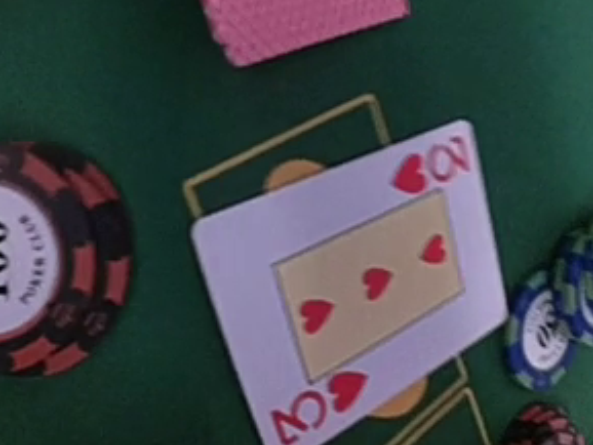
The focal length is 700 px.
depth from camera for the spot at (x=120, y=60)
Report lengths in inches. Around 5.3 inches.
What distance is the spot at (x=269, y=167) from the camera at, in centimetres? That's 15.6 centimetres.
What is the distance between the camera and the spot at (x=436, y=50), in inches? It's about 7.2 inches away.
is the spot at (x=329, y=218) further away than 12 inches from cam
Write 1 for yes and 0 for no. 0
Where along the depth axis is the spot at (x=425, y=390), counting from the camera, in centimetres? Close to 18.7 centimetres.
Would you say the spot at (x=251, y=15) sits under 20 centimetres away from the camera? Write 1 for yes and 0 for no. 1
